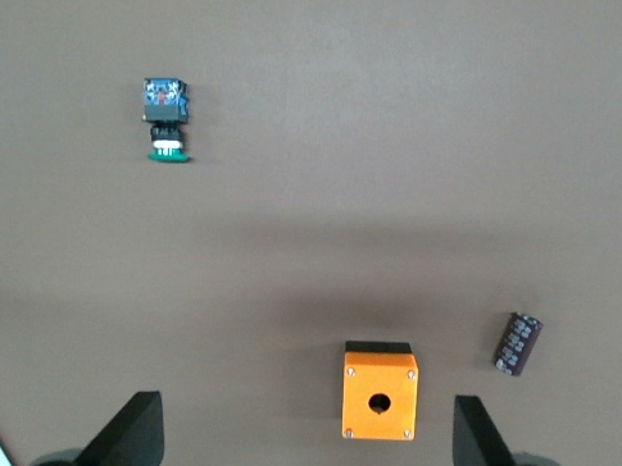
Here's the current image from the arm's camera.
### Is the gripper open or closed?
It's open.

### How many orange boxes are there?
There is one orange box.

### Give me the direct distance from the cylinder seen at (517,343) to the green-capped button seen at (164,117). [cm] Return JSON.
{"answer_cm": 42.4}

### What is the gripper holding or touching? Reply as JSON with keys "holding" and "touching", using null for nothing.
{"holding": null, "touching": null}

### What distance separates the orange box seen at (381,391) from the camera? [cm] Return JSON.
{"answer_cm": 48.7}

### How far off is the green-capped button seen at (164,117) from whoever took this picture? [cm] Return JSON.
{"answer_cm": 48.7}

